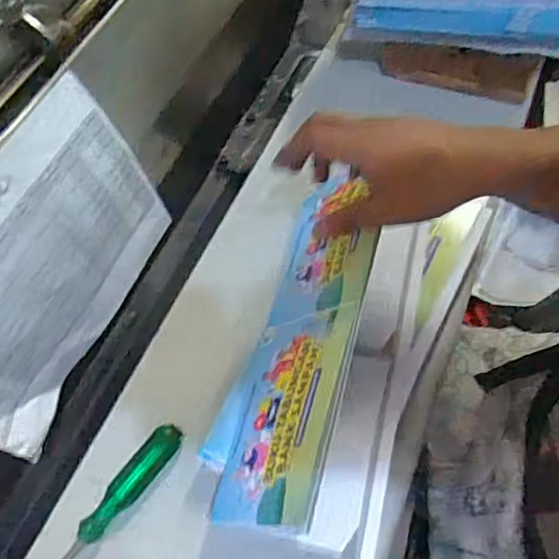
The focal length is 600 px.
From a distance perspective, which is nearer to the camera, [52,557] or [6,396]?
[52,557]

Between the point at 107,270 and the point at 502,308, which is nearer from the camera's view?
the point at 107,270

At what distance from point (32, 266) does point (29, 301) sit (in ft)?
0.105

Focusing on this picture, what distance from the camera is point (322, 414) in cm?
38.7

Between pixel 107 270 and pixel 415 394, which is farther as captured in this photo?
pixel 107 270

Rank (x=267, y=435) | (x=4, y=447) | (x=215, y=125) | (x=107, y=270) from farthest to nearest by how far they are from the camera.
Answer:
(x=215, y=125) → (x=107, y=270) → (x=4, y=447) → (x=267, y=435)

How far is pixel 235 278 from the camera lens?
58.2cm

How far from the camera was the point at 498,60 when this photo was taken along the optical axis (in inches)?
24.48

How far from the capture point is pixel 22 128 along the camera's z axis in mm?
496

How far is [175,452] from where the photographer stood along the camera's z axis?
0.468m

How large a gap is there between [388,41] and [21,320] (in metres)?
0.457

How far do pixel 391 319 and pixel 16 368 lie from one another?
33.0cm

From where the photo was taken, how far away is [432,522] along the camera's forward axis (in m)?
0.533

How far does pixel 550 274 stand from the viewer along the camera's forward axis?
3.614ft

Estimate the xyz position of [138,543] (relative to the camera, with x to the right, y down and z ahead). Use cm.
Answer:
(-10.3, 19.3, 44.2)

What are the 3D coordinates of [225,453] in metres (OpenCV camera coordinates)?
(-0.040, 0.129, 0.445)

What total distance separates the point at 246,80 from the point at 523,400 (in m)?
0.560

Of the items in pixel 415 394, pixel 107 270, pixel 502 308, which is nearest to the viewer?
pixel 415 394

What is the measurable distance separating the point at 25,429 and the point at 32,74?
315mm

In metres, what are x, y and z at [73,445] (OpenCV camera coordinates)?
(-0.218, 0.176, 0.646)

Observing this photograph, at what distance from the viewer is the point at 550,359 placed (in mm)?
525

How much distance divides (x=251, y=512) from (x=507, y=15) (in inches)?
19.98

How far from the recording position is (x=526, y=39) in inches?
23.26
